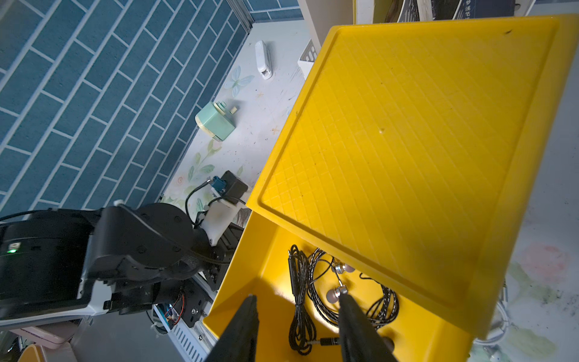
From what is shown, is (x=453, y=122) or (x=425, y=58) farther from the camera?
(x=425, y=58)

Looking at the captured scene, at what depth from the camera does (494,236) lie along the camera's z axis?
119 mm

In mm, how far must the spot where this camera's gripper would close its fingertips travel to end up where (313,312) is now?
136

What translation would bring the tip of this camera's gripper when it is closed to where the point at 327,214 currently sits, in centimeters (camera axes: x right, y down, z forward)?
(2.8, -3.0, 6.9)

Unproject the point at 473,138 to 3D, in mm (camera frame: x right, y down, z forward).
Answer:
(124, -31, 139)

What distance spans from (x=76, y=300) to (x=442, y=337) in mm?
318

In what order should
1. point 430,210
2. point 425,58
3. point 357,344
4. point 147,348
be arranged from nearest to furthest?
point 357,344 < point 430,210 < point 425,58 < point 147,348

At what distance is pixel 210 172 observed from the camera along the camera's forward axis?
1.861 feet

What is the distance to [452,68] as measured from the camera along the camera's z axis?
0.16 metres

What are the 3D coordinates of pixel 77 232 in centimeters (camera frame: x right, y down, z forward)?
(-18.7, 3.6, 17.7)

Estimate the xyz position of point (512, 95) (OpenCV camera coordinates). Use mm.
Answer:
(148, -58, 136)

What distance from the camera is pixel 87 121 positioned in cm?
49.4

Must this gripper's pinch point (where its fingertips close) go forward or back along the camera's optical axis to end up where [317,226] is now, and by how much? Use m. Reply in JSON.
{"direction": "forward", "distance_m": 0.071}

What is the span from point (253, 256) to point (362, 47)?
0.23m

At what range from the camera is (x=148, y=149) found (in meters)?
0.62

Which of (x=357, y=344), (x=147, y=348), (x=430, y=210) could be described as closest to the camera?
(x=357, y=344)

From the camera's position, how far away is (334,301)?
19.5cm

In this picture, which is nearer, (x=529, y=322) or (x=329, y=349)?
(x=329, y=349)

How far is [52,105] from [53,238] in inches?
18.84

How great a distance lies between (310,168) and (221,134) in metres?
0.45

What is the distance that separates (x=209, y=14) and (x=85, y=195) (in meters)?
0.60

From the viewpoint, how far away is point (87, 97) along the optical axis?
0.48 meters

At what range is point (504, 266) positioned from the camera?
11.4cm

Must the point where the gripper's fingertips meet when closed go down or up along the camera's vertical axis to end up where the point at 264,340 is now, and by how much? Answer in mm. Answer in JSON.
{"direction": "down", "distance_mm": 85}

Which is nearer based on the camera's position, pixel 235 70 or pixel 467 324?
pixel 467 324

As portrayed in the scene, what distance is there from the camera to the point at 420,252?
13.2 cm

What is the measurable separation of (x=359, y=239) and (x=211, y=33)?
2.541ft
